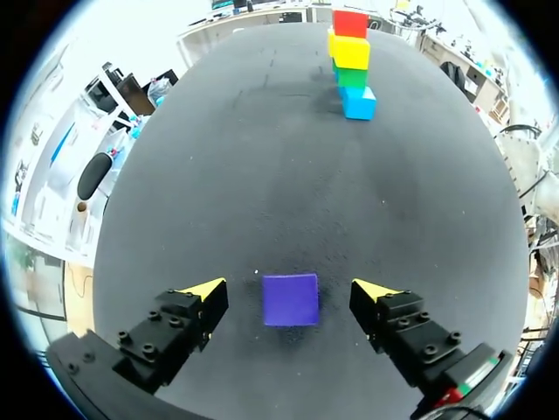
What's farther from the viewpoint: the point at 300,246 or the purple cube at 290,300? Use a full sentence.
Of the point at 300,246 and the purple cube at 290,300, the camera is farther from the point at 300,246.
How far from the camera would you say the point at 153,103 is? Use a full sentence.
The camera sees the point at 153,103 at a depth of 125.3 centimeters.
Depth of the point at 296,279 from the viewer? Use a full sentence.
From the viewpoint of this photo, the point at 296,279 is 9.6 centimeters away.
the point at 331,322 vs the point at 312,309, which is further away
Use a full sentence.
Between the point at 331,322 and the point at 312,309, the greater distance from the camera belongs to the point at 331,322.
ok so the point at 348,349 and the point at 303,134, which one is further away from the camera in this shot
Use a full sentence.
Looking at the point at 348,349 and the point at 303,134, the one further back is the point at 303,134.
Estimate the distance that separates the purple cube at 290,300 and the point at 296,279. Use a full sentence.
The segment joining the purple cube at 290,300 and the point at 296,279 has a length of 1.2 centimeters.
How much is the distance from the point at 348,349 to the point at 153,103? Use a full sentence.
The real-world distance between the point at 348,349 and the point at 153,103 is approximately 221.5 centimeters.
